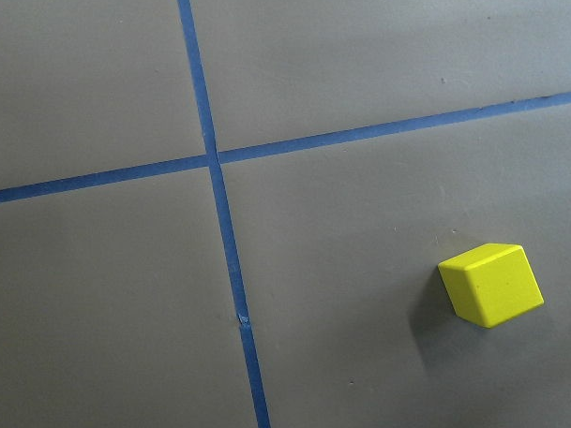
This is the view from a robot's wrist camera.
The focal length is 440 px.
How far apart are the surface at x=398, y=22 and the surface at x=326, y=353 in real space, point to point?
0.291m.
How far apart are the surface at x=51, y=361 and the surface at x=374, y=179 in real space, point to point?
0.298m.
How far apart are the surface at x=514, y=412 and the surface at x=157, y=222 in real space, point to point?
0.345m.
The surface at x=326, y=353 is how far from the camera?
0.362m.
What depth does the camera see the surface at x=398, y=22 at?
0.377m.
